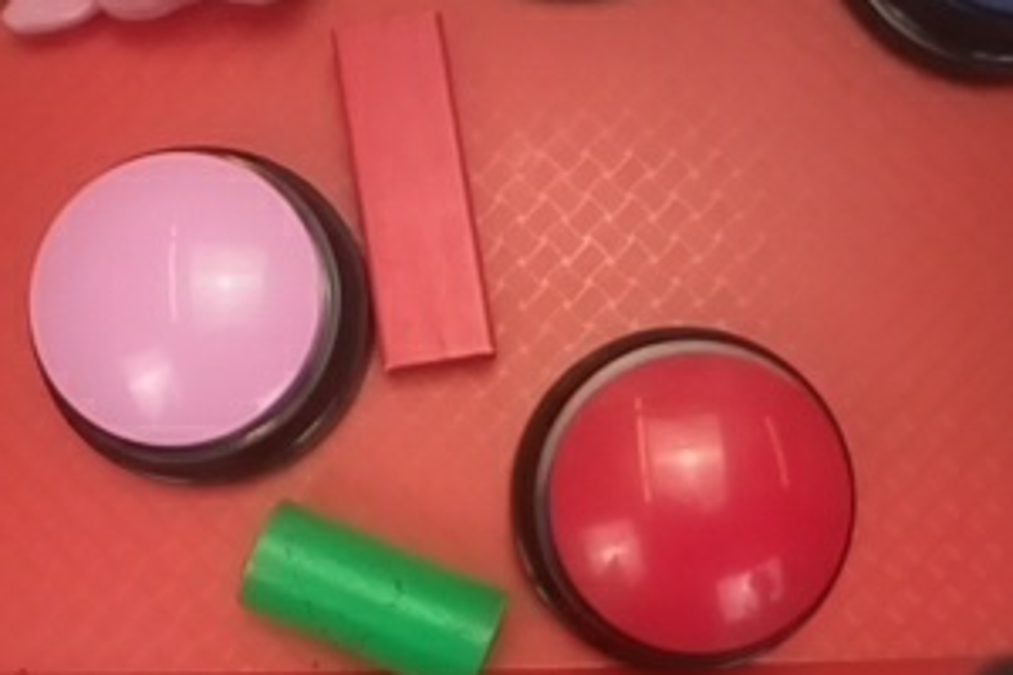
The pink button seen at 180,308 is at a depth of 26.2 centimetres.
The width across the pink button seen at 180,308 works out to 7.2 centimetres.
